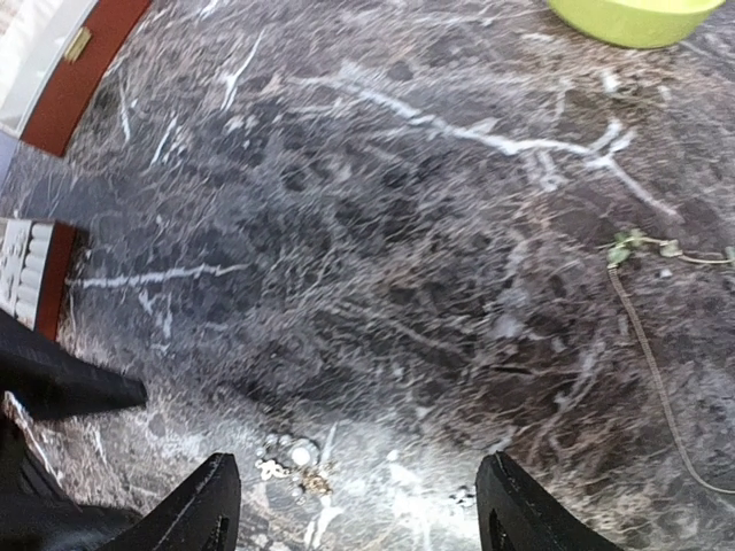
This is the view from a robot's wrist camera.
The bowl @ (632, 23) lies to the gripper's right.
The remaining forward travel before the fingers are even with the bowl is 95 mm.
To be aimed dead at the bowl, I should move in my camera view up.
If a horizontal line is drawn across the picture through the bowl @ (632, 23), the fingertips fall below it.
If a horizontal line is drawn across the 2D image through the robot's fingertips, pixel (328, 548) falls below it.
